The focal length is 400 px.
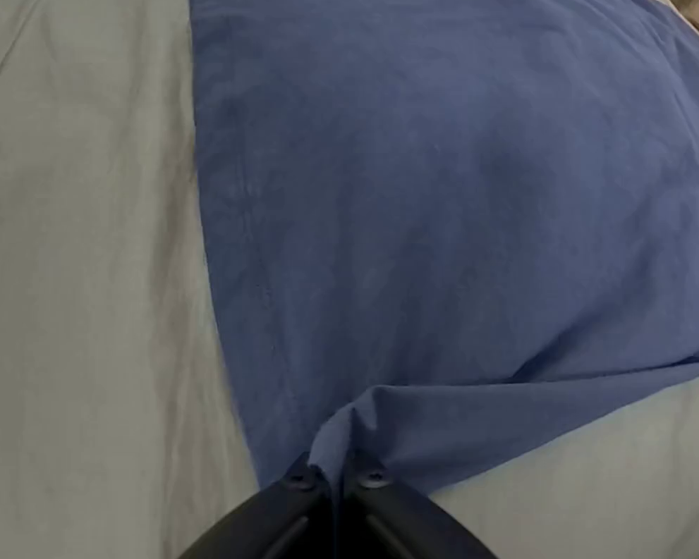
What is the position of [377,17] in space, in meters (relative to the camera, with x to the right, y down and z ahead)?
(0.016, -0.142, 0.188)

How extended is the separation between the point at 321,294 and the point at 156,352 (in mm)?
61

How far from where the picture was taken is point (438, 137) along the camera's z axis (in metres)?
0.169

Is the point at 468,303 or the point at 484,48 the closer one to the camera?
the point at 468,303

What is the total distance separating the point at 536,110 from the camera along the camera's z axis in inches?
7.37

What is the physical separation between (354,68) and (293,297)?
0.114 m

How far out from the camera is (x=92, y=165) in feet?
0.452

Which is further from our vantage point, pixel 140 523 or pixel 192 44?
pixel 192 44

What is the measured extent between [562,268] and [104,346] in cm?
18.6

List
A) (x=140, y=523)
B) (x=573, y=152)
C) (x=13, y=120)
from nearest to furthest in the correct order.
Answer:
(x=140, y=523) → (x=13, y=120) → (x=573, y=152)

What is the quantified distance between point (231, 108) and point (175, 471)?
14.4 centimetres

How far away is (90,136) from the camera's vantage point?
0.465ft

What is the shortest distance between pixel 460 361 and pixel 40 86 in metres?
0.235

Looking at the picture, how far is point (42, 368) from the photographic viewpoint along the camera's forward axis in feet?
0.363

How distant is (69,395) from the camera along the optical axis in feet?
0.363

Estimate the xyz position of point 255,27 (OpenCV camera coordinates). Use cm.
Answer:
(-4.6, -12.7, 17.3)

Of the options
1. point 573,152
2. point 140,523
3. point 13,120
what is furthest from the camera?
point 573,152

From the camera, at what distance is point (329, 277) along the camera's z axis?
142 millimetres

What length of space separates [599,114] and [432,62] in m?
0.112

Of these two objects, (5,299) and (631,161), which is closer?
(5,299)

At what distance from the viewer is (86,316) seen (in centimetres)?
12.1

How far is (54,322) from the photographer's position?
4.60 inches

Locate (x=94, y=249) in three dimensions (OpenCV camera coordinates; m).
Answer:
(-0.094, -0.012, 0.129)
